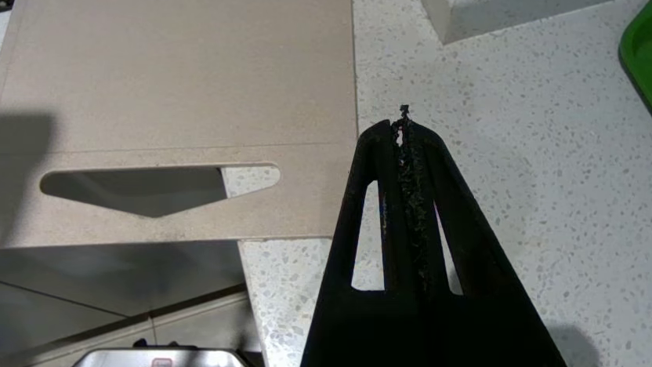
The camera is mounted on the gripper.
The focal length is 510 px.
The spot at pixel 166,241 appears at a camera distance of 30 cm.
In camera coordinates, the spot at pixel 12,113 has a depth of 34 cm.
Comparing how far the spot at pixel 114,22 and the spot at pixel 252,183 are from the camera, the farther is the spot at pixel 114,22.
